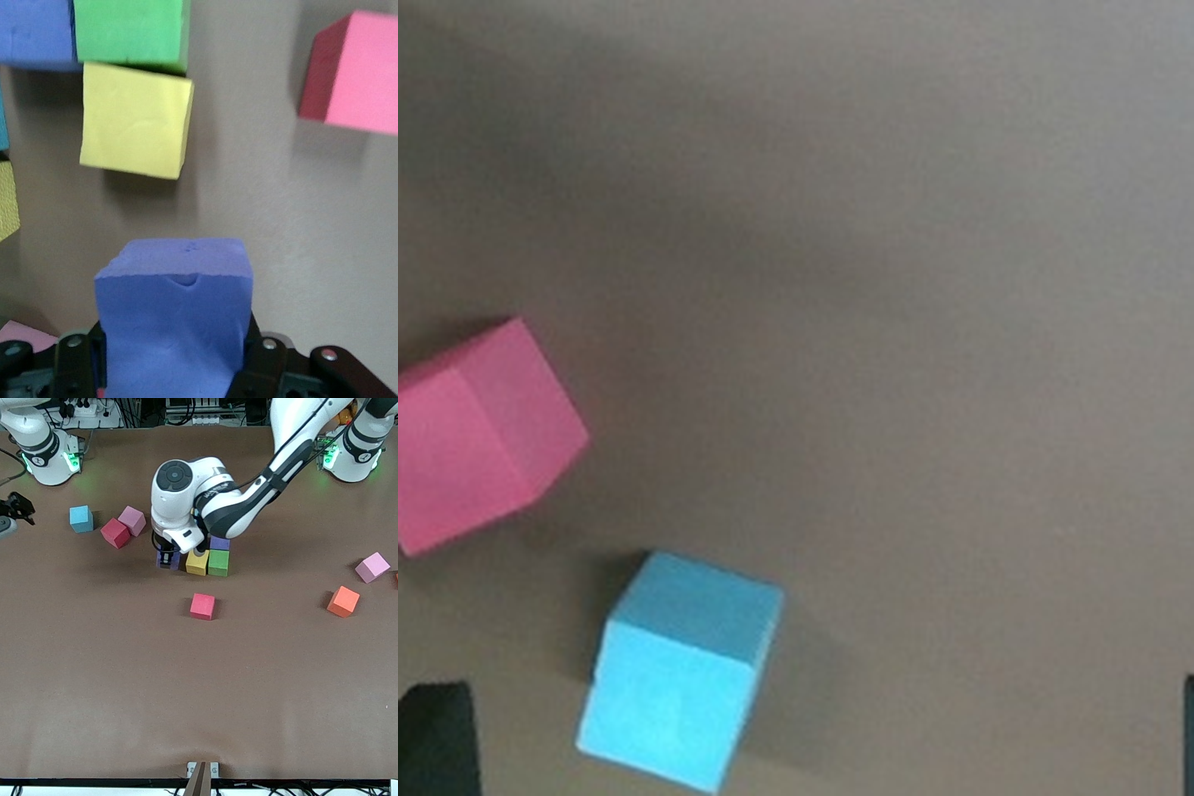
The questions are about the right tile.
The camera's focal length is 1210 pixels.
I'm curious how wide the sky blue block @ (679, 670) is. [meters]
0.062 m
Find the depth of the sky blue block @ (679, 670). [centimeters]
45.8 cm
